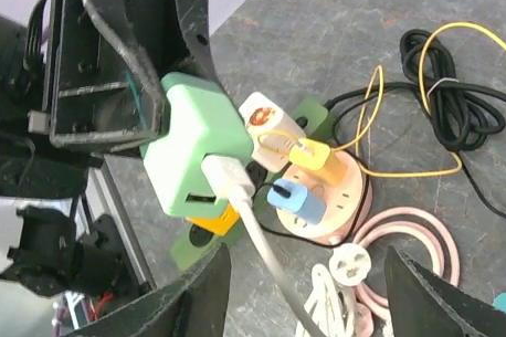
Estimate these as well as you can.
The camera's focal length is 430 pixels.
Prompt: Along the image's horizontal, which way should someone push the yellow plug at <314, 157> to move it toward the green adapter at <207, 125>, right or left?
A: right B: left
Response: B

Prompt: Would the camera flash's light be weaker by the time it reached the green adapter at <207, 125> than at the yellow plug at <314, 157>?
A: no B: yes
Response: A

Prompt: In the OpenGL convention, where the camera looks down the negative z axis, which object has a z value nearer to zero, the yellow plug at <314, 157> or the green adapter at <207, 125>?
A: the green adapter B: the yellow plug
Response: A

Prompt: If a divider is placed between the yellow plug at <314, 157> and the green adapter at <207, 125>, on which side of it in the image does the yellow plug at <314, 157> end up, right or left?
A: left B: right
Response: B

